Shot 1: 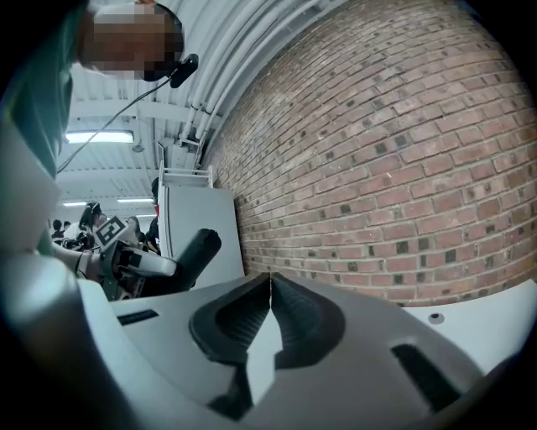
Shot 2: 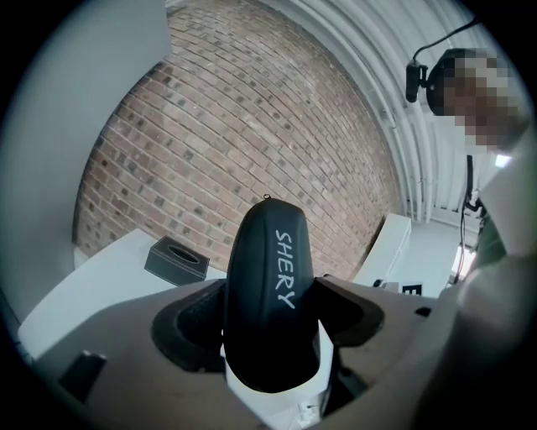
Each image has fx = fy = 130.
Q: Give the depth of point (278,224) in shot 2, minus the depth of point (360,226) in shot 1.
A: -30.1 centimetres
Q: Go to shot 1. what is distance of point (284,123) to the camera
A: 66.2 centimetres
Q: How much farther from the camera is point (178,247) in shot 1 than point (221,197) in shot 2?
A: 14.0 centimetres
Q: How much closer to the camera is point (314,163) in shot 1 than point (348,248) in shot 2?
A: 45.5 centimetres
